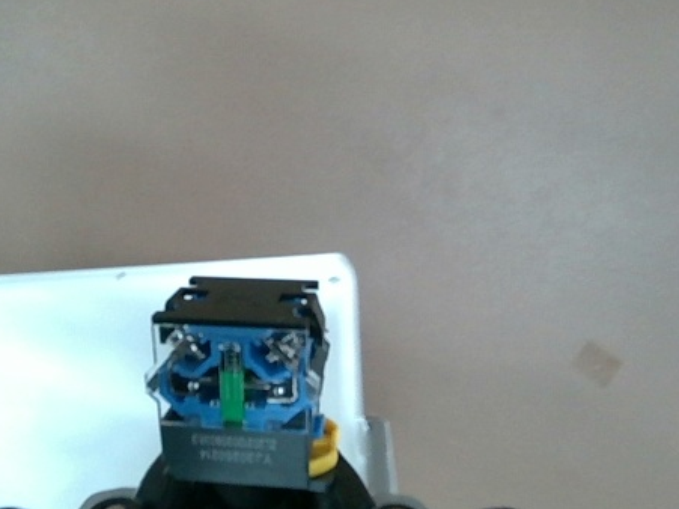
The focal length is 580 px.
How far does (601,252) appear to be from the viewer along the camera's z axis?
0.442 m

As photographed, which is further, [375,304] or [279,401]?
[375,304]

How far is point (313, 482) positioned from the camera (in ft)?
0.415

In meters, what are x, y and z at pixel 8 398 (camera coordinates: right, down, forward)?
(-0.159, 0.069, 0.268)

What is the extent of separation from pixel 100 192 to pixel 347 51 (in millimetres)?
226

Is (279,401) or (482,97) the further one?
(482,97)

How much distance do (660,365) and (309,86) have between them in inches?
13.13

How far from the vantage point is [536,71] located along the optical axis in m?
0.442

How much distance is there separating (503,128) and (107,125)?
1.018 feet

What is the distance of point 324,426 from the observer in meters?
0.136

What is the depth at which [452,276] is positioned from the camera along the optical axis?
0.449 meters

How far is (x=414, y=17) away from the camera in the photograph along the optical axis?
445mm

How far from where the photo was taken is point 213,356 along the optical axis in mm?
118

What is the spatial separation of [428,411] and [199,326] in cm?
36.4

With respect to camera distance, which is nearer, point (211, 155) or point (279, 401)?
point (279, 401)

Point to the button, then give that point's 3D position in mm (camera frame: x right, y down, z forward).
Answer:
(240, 396), at (-21, 29, 119)

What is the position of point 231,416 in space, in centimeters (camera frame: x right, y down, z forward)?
(-2.3, 3.4, 12.1)

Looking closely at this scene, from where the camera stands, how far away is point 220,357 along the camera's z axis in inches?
4.65
